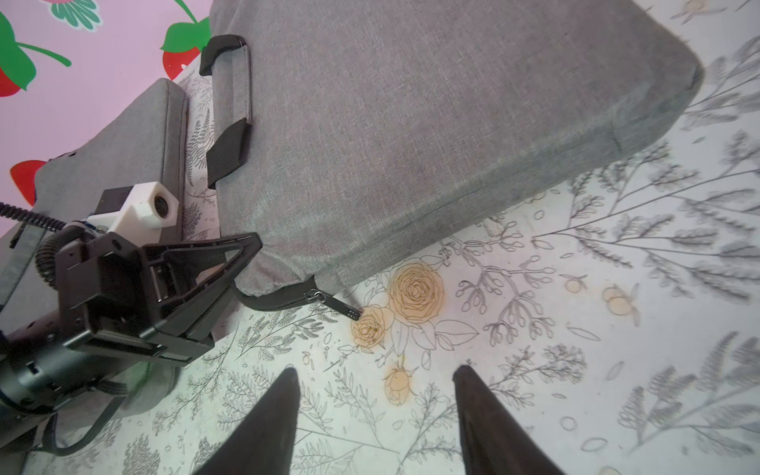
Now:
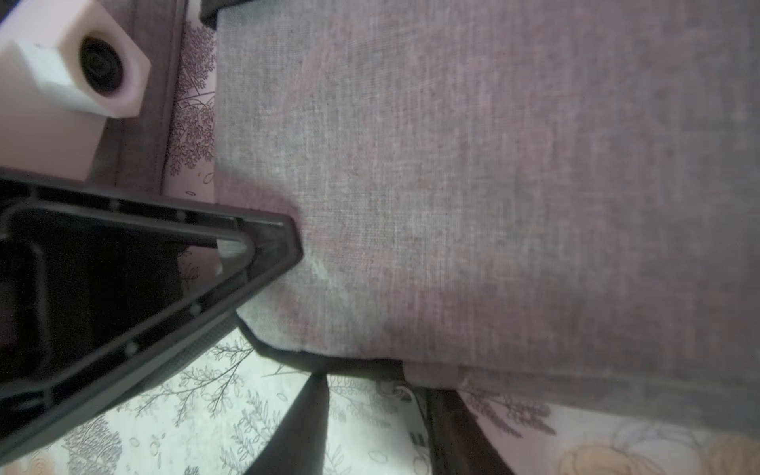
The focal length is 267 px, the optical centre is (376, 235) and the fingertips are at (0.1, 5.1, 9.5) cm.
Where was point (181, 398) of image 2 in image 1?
[194, 401]
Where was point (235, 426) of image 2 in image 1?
[224, 397]
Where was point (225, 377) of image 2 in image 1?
[216, 373]
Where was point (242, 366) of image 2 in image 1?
[225, 361]
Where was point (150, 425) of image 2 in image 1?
[177, 430]
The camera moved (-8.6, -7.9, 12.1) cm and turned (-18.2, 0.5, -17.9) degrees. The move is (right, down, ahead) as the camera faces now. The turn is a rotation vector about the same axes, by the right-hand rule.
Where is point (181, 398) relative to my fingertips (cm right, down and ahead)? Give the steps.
In image 1: (194, 401)
Lens distortion: small
Corrected for the turn = (194, 401) rotated by (18.2, -0.5, 17.9) degrees = (183, 246)
Shift in y = 246 − 398 = -152 px
Pixels from centre = 246 − 235 = 11 px
Depth = (focal length × move down − pixels from centre × move ahead) ÷ shift = (267 × (-7.9) − 11 × 12.1) ÷ (-152) = (-2109.3 − 133.1) ÷ (-152) = -2242.4 ÷ (-152) = 14.8 cm
Right of the camera ≈ -10.9 cm
Down from the camera ≈ 8.5 cm
From the fingertips = (right, down, depth) − fingertips = (-10.9, 8.5, 14.8) − (0.1, 5.1, 9.5) = (-11.0, 3.4, 5.3) cm
If I closed now, would that point be between the fingertips? no
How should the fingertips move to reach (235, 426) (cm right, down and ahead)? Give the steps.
In image 1: (224, 397)
Lens distortion: small
Corrected for the turn = (224, 397) rotated by (18.2, -0.5, 17.9) degrees = (210, 251)
Shift in y = 251 − 426 = -175 px
Pixels from centre = 251 − 235 = 16 px
Depth = (focal length × move down − pixels from centre × move ahead) ÷ shift = (267 × (-7.9) − 16 × 12.1) ÷ (-175) = (-2109.3 − 193.6) ÷ (-175) = -2302.9 ÷ (-175) = 13.2 cm
Right of the camera ≈ -7.0 cm
Down from the camera ≈ 8.9 cm
From the fingertips = (right, down, depth) − fingertips = (-7.0, 8.9, 13.2) − (0.1, 5.1, 9.5) = (-7.1, 3.8, 3.7) cm
If I closed now, would that point be between the fingertips? no
